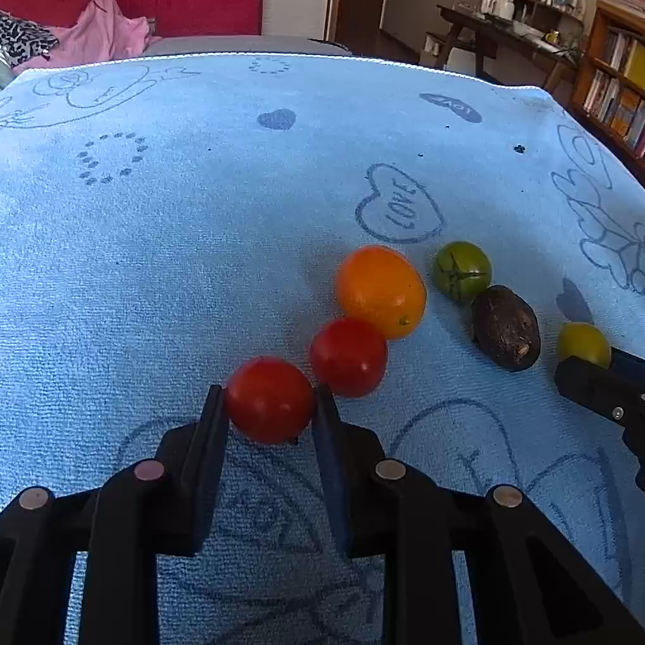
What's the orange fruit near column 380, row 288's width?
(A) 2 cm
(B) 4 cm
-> (B)
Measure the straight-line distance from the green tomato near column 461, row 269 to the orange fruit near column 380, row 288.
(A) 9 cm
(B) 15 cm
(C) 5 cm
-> (C)
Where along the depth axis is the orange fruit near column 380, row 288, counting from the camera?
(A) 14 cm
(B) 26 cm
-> (A)
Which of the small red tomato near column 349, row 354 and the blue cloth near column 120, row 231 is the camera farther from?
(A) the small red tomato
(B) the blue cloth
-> (B)
